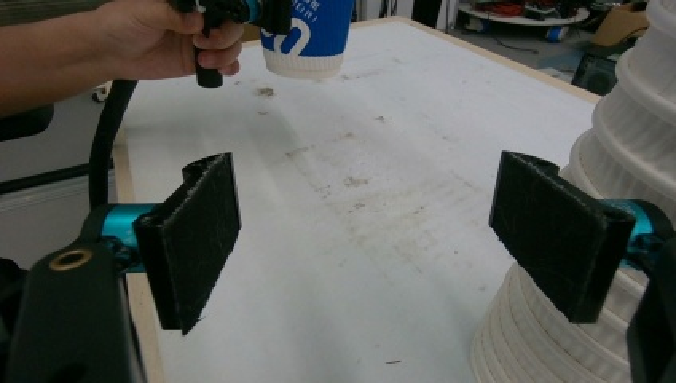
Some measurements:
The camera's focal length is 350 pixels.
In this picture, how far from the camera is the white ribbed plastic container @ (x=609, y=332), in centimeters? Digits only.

10.7

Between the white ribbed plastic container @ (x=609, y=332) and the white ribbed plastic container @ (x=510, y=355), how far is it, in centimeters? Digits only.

5.3

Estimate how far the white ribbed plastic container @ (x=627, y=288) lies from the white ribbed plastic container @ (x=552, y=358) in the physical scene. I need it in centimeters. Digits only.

4.8

